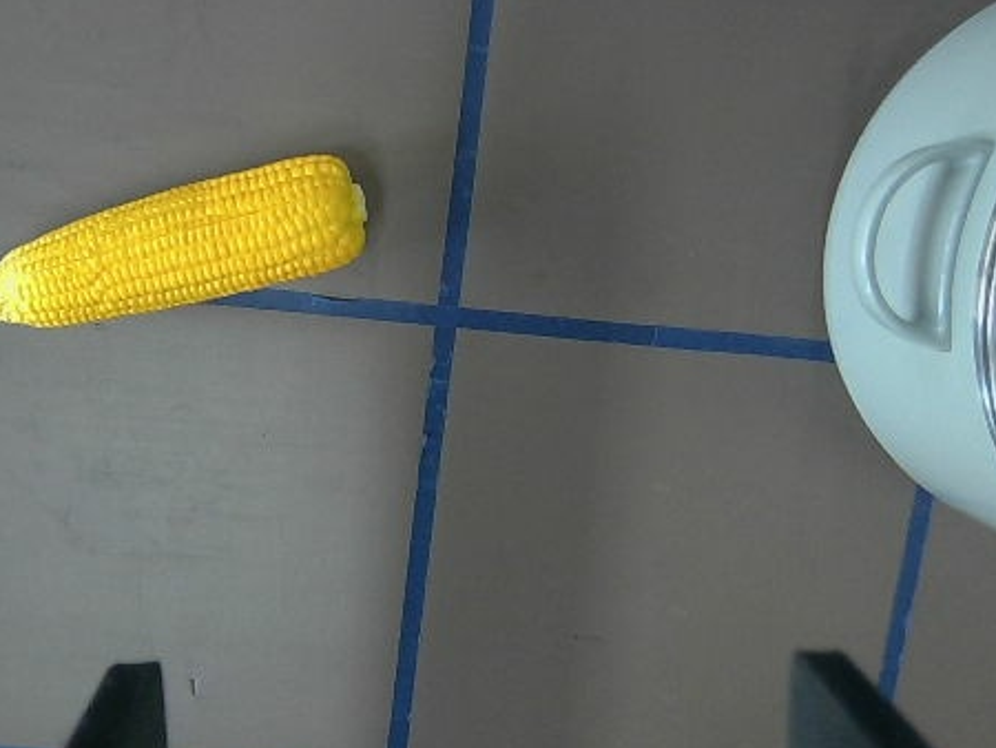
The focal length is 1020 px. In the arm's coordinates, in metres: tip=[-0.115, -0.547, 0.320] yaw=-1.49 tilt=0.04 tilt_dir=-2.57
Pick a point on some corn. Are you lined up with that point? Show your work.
Corn: at (173, 244)
Spot straight below the gripper: (402, 339)
Gap right in the image ~ -0.095 m
Gap up in the image ~ 0.049 m
Image right, in the arm's axes = (cos(yaw), sin(yaw)) = (cos(-1.49), sin(-1.49)) = (0.081, -0.997)
Image up, in the arm's axes = (-sin(yaw), cos(yaw)) = (0.997, 0.081)
Move = gap right * image right + gap up * image up = -0.095 * (0.081, -0.997) + 0.049 * (0.997, 0.081) = (0.041, 0.099) m
Target = tip + move = (-0.115, -0.547) + (0.041, 0.099) = (-0.074, -0.448) m
Distance to move = sqrt(0.041**2 + 0.099**2) = 0.107 m
Lined up (within 0.02 m)? 0.107 >= 0.02, so no
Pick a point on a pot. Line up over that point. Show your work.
Pot: at (937, 333)
Spot straight below the gripper: (402, 339)
Gap right in the image ~ 0.181 m
Gap up in the image ~ 0.020 m
Image right, in the arm's axes = (cos(yaw), sin(yaw)) = (cos(-1.49), sin(-1.49)) = (0.081, -0.997)
Image up, in the arm's axes = (-sin(yaw), cos(yaw)) = (0.997, 0.081)
Move = gap right * image right + gap up * image up = 0.181 * (0.081, -0.997) + 0.020 * (0.997, 0.081) = (0.035, -0.179) m
Target = tip + move = (-0.115, -0.547) + (0.035, -0.179) = (-0.080, -0.726) m
Distance to move = sqrt(0.035**2 + (-0.179)**2) = 0.182 m
Lined up to begin with (within 0.02 m)? 0.182 >= 0.02, so no
